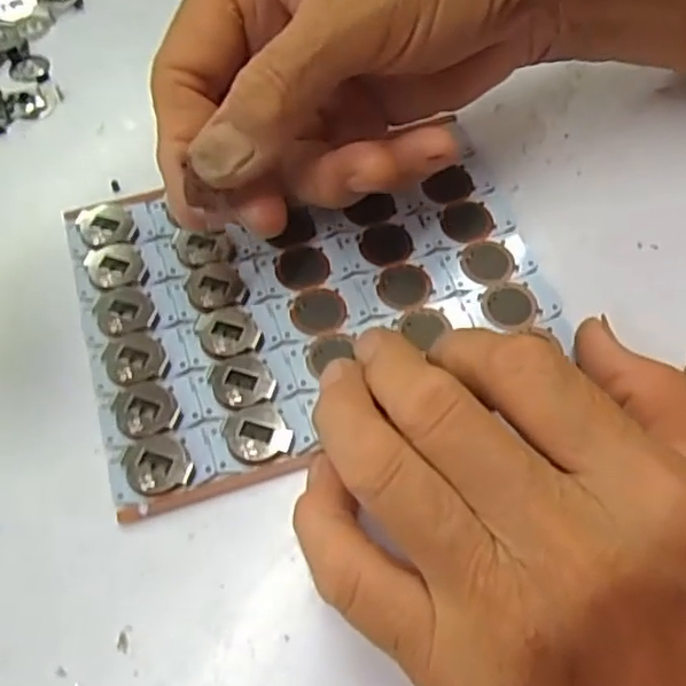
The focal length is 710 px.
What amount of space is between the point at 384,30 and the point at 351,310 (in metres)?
0.09

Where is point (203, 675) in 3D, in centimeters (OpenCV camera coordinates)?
(-3.6, 8.7, 18.5)

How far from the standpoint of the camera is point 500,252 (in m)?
0.24

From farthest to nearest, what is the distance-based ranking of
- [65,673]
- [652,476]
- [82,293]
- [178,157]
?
[82,293] → [178,157] → [65,673] → [652,476]

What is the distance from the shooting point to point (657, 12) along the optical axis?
22.8 cm

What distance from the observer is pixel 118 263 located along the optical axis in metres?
0.24

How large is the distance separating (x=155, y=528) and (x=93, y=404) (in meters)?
0.04

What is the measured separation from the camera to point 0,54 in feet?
0.96

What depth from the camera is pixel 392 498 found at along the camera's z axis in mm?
166

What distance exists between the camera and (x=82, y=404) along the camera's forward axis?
22.1 cm

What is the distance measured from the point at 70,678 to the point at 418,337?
0.14 metres

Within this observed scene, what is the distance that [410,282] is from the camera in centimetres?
23.9

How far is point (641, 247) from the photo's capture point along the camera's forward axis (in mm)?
247

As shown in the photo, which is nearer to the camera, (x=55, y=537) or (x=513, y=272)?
(x=55, y=537)

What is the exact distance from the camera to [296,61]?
0.19m

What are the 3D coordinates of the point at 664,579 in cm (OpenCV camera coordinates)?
(6.7, 4.9, 14.8)

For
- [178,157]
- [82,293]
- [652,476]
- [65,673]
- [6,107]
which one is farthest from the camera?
[6,107]

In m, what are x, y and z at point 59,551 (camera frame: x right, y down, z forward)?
(-0.080, 0.059, 0.200)

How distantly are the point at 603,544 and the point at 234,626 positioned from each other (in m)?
0.10

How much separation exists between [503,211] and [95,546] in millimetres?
173

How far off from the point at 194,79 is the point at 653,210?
0.540 ft

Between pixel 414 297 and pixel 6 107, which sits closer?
pixel 414 297

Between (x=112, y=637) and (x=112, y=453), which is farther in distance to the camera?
(x=112, y=453)
